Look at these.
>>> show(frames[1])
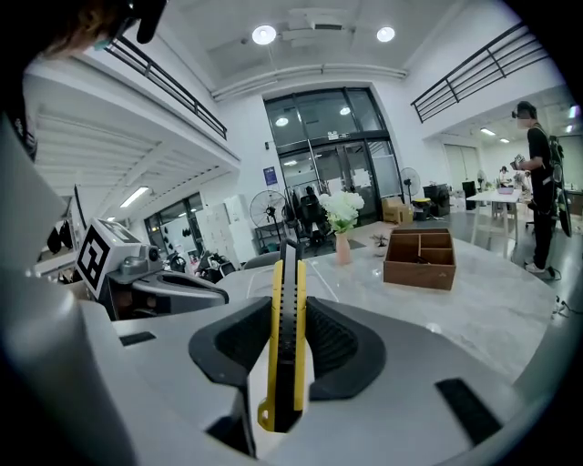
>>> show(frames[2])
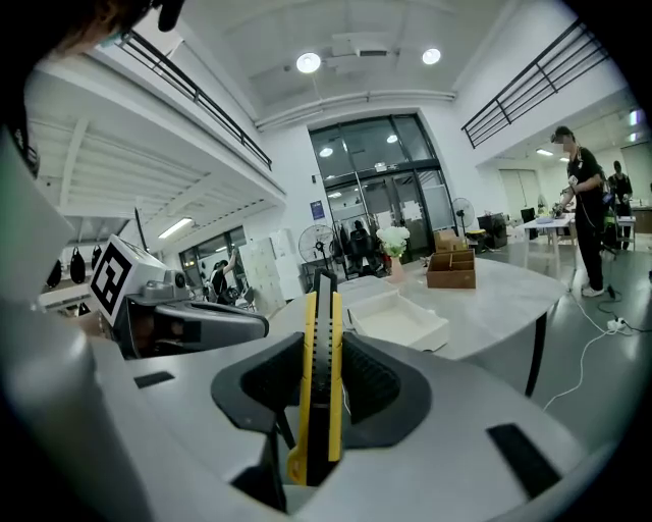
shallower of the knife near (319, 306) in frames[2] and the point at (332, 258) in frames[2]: knife near (319, 306) in frames[2]
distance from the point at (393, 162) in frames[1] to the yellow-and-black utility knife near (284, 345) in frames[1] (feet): 16.9
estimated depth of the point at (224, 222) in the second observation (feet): 13.2
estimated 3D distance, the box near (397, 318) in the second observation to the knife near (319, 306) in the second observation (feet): 1.4
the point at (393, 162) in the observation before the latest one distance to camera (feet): 11.3
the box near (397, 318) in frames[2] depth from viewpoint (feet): 1.4
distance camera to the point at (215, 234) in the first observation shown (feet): 10.7
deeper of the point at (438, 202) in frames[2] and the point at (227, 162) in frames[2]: point at (438, 202) in frames[2]
